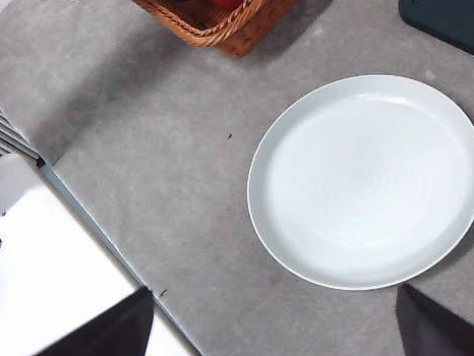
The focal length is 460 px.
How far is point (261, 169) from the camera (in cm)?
40.3
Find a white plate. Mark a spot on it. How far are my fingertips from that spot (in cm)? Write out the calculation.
Where the fingertips would meet: at (278, 300), depth ≈ 12.3 cm
White plate: at (366, 176), depth ≈ 37.4 cm
Ahead = object depth - fingertip depth = 37.4 - 12.3 = 25.1 cm
Right of the fingertips ≈ 7.4 cm
Down from the fingertips ≈ -4.1 cm
Straight-line distance = sqrt(ahead^2 + right^2 + down^2) = sqrt(25.1^2 + 7.4^2 + (-4.1)^2) = 26.5 cm
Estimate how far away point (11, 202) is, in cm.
52.0
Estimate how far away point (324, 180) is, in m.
0.385
